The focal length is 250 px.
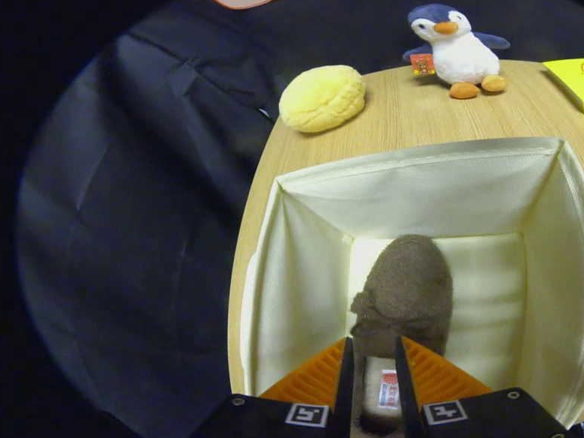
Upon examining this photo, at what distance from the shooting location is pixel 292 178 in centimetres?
17.7

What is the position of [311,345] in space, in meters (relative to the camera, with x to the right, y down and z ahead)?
(0.010, 0.132, 0.200)

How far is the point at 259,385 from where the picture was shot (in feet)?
0.463

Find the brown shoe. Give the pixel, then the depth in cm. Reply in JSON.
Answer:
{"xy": [407, 292], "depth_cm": 18.0}

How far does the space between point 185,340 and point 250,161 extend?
72.1 cm

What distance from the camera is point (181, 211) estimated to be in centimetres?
73.5

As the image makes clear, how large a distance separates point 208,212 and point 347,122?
0.575m

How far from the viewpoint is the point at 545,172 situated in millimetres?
87

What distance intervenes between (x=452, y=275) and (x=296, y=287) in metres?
0.161

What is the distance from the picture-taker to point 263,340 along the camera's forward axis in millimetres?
159

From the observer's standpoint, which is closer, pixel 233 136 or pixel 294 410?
pixel 294 410

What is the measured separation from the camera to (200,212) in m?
0.792

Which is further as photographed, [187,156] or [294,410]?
[187,156]

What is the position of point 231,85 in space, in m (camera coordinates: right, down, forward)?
(-0.251, -0.515, 0.715)

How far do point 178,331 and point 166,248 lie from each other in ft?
0.895

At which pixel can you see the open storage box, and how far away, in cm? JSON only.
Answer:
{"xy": [579, 210], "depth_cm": 5.8}

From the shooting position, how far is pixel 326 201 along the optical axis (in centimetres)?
19.8

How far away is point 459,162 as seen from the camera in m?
0.113

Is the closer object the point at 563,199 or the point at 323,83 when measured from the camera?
the point at 563,199
